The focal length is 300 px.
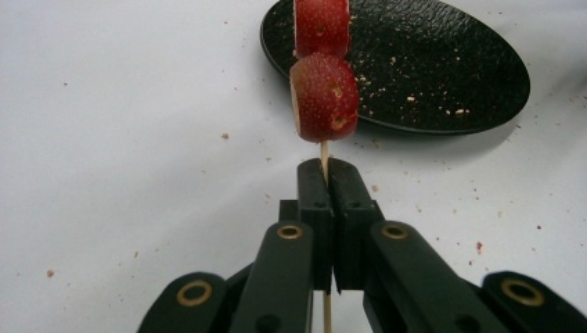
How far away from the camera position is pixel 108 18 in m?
0.263

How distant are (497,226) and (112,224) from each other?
0.204 metres

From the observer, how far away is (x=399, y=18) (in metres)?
0.286

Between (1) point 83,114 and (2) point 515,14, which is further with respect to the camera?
(2) point 515,14

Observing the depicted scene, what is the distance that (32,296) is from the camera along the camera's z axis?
0.125 metres

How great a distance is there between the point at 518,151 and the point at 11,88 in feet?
1.134

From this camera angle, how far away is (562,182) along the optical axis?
190 millimetres

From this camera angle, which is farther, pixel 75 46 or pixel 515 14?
pixel 515 14

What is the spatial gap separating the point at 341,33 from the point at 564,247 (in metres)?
0.171

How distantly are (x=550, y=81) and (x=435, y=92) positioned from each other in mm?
132

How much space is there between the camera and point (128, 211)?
0.152 metres

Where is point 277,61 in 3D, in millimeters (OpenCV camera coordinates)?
(-11, -72, 205)

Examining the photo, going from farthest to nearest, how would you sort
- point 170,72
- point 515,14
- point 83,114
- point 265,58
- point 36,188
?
point 515,14 → point 265,58 → point 170,72 → point 83,114 → point 36,188

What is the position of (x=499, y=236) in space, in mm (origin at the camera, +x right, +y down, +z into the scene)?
(112, 38, 162)

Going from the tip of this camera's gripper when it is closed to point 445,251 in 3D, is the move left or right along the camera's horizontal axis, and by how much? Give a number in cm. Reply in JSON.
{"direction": "right", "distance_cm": 6.8}

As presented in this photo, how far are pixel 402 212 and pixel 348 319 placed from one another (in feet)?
0.223

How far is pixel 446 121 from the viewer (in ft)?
0.622

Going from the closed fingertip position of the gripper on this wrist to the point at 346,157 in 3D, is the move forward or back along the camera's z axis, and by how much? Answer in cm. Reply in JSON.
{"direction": "forward", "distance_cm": 7.4}

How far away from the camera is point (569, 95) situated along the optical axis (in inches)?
9.98

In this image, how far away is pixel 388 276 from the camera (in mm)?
60

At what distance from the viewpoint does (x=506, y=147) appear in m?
0.206

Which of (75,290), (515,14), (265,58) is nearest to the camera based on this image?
(75,290)

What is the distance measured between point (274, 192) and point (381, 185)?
0.206 ft

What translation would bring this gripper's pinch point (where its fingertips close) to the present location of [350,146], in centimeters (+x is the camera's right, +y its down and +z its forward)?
(2.7, -2.1, 8.0)

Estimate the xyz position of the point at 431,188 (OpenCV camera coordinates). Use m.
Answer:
(0.082, 0.013, 0.179)

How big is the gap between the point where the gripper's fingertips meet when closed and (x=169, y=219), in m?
0.084
